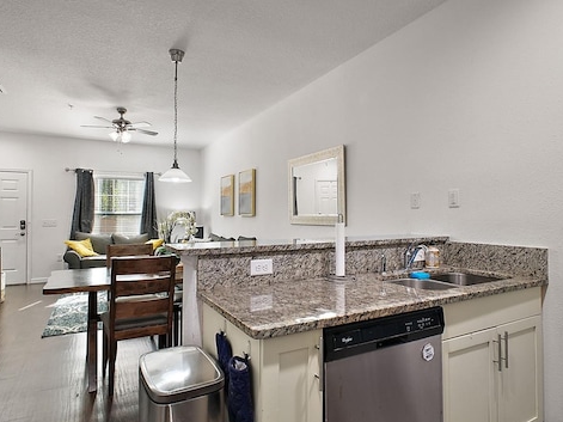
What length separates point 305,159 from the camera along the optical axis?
396cm

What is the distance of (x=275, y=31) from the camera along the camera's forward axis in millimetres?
2843

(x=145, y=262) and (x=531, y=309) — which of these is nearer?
(x=531, y=309)

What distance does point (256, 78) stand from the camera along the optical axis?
3.81 metres

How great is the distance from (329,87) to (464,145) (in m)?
1.70

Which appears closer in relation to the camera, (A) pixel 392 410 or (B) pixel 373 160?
(A) pixel 392 410

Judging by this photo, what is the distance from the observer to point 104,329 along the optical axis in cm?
257

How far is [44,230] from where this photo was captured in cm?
658

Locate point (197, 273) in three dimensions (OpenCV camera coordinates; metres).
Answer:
(-0.39, 0.29, 1.70)

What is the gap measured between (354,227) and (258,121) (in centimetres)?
254

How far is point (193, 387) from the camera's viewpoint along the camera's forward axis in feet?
4.20

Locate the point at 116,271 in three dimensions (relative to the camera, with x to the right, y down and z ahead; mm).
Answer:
(-1048, 387, 2322)

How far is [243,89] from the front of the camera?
4129 millimetres

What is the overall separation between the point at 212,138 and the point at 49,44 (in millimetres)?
3673

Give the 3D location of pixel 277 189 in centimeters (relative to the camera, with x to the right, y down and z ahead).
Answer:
(-4, -28, 462)

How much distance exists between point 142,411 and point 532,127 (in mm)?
2362

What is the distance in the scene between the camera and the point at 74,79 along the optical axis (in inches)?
151

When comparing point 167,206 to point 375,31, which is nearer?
point 375,31

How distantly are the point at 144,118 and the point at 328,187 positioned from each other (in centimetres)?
331

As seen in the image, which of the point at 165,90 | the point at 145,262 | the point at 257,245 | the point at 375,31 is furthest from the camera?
the point at 165,90

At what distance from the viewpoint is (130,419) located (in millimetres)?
2204

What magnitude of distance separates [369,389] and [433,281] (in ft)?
3.12

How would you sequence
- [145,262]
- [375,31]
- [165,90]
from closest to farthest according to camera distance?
[145,262] < [375,31] < [165,90]
